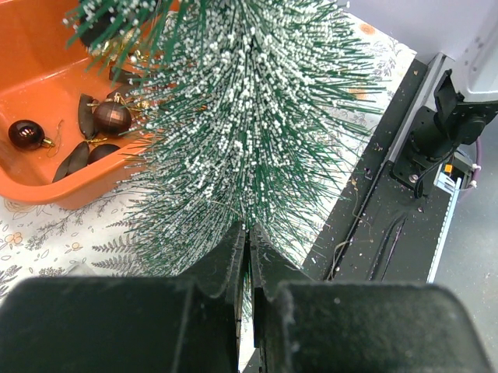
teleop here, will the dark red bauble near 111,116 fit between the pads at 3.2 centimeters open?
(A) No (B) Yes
A
